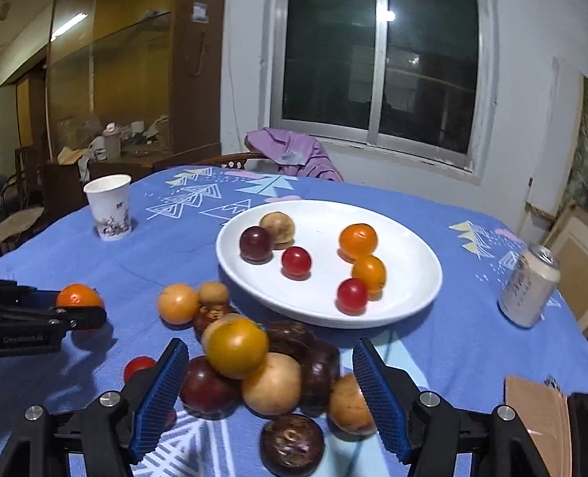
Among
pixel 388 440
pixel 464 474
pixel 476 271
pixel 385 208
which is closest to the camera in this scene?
pixel 388 440

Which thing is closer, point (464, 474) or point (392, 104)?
point (464, 474)

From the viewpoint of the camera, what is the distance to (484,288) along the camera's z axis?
12.82 inches

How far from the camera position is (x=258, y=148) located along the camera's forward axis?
47.12 inches

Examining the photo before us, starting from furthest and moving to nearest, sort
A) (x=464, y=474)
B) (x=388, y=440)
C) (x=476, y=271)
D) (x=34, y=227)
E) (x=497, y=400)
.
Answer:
(x=34, y=227) > (x=476, y=271) > (x=497, y=400) > (x=464, y=474) > (x=388, y=440)

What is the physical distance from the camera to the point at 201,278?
11.77 inches

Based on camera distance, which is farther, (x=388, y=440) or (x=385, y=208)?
(x=385, y=208)

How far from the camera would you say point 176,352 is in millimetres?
97

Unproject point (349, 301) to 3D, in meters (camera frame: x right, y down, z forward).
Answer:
(0.050, 0.056, 0.249)

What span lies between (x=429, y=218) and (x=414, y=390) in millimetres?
497

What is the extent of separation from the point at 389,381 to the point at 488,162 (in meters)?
1.459

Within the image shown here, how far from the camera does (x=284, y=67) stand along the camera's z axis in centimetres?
139.4

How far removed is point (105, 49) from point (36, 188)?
992 millimetres

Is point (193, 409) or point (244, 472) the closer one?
point (244, 472)

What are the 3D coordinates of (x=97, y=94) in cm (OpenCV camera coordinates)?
(-125.6, -100.7, 139.2)

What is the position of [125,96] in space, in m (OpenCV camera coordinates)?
(-0.984, -0.892, 1.363)

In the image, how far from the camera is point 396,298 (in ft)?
0.931

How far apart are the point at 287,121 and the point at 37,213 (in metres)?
1.622

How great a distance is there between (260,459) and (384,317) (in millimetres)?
140

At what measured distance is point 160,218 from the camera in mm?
433

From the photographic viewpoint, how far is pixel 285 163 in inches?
45.78

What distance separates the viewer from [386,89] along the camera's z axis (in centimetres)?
126.8

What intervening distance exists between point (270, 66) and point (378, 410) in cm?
161.4
